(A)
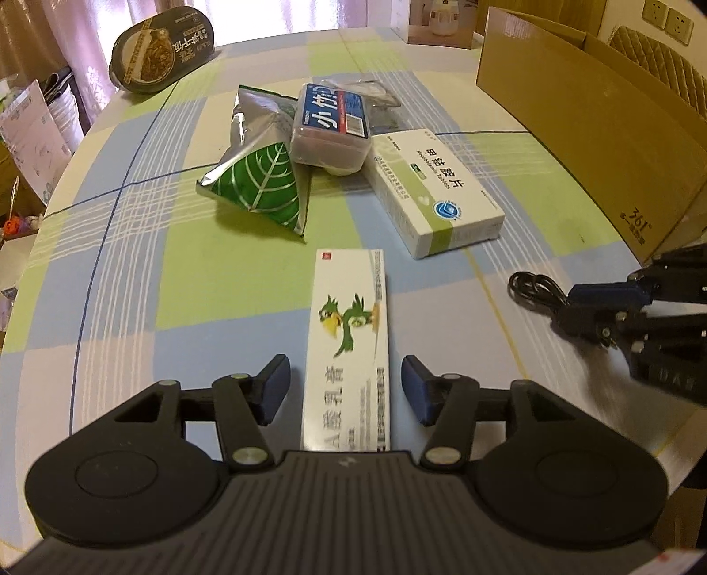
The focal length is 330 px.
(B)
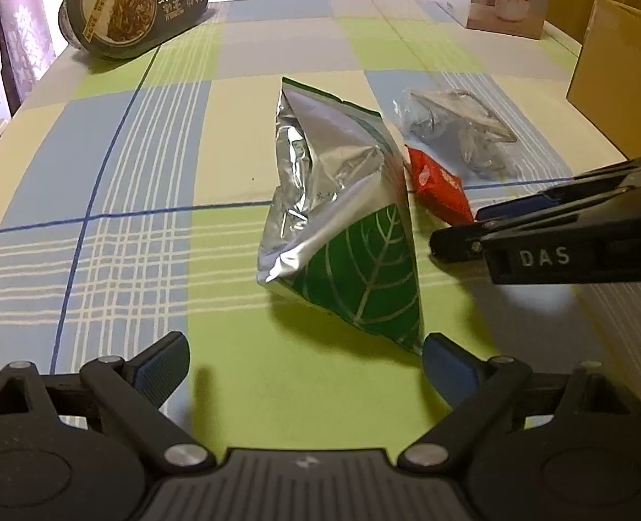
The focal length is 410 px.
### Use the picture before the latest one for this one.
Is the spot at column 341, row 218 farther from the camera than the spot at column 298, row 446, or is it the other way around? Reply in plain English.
Between the spot at column 341, row 218 and the spot at column 298, row 446, the greater distance from the camera belongs to the spot at column 341, row 218.

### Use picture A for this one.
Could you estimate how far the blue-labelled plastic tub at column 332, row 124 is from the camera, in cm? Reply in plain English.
The blue-labelled plastic tub at column 332, row 124 is at a depth of 21.0 cm.

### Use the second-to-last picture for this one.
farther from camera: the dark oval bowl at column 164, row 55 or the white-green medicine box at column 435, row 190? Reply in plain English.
Of the dark oval bowl at column 164, row 55 and the white-green medicine box at column 435, row 190, the one with the larger depth is the dark oval bowl.

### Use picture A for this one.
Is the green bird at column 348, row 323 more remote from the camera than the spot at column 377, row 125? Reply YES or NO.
NO

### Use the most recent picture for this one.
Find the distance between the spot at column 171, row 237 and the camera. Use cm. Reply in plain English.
The camera sees the spot at column 171, row 237 at a depth of 22.4 cm.

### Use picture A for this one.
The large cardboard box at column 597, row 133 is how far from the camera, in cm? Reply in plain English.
From where the picture was taken, the large cardboard box at column 597, row 133 is about 22.2 cm away.

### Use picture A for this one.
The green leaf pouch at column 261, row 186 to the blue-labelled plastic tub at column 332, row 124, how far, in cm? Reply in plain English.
From the green leaf pouch at column 261, row 186 to the blue-labelled plastic tub at column 332, row 124 it is 6.5 cm.

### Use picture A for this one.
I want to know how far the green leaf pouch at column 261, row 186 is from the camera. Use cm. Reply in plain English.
The camera's distance to the green leaf pouch at column 261, row 186 comes out to 21.9 cm.

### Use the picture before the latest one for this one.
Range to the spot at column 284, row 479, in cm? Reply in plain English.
From the lens, the spot at column 284, row 479 is about 5.4 cm away.

